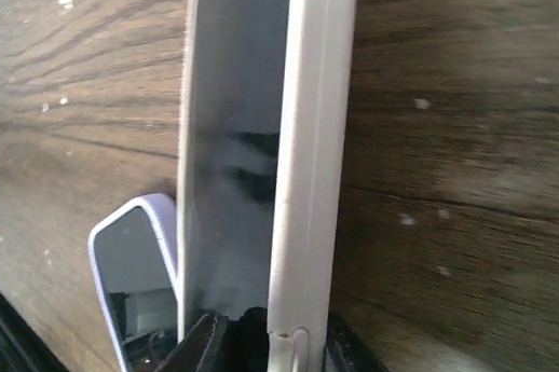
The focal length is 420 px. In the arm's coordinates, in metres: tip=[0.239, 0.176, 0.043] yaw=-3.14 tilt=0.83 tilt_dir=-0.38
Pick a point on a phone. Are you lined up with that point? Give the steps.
Phone: pixel (132, 246)
Spot straight below the gripper: (272, 338)
Error right in the image ≈ -0.102 m
Error up in the image ≈ -0.004 m
Image right, in the arm's axes = (cos(yaw), sin(yaw)) = (cos(-3.14), sin(-3.14)) = (-1.000, -0.002)
Image up, in the arm's axes = (-sin(yaw), cos(yaw)) = (0.002, -1.000)
Move = error right × image right + error up × image up = -0.102 × (-1.000, -0.002) + (-0.004) × (0.002, -1.000) = (0.102, 0.004) m
New position = tip + move = (0.239, 0.176) + (0.102, 0.004) = (0.341, 0.180) m
Distance to move = √(0.102² + 0.004²) = 0.102 m
Lined up (within 0.02 m)? 0.102 ≥ 0.02, so no
